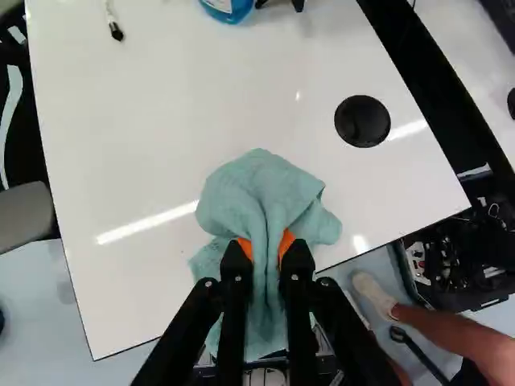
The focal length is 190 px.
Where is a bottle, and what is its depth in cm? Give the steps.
Location: (228, 11)
Endpoints: (207, 12), (249, 12)
Size in the image = 249 - 207 = 42 px
Physical size ~ 7.4 cm
Distance from the camera = focal length * physical size / size in the image = 190 * 7.4 / 42 = 33.5 cm
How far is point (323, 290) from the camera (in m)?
0.12
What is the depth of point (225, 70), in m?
0.32
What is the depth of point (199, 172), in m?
0.30
